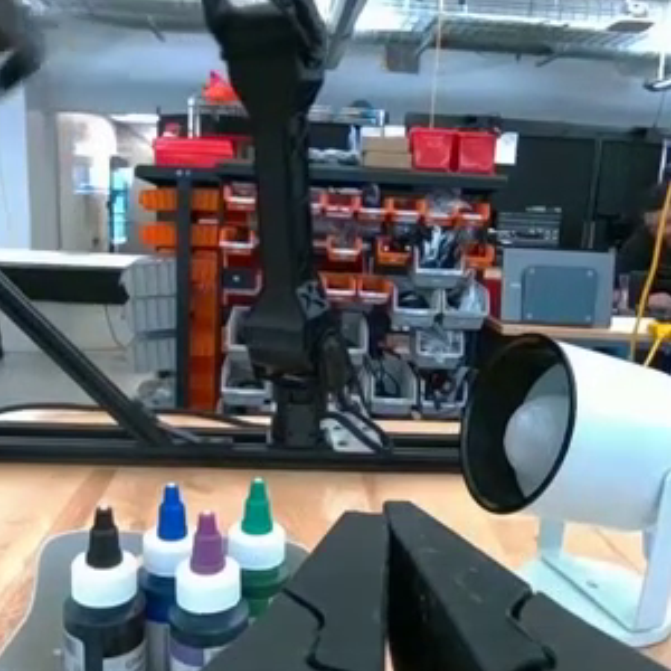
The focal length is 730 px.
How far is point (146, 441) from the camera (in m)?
0.72
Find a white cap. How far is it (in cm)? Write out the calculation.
Position in the image: (206, 591)
Edge pixels: (177, 586), (240, 586)
Apparent span = 240 - 177 = 63 px
Actual span ≈ 2.5 cm
Distance = focal length × actual span / apparent span = 730 × 2.5 / 63 = 29.0 cm
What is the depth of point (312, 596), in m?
0.07
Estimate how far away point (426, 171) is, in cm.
215.8
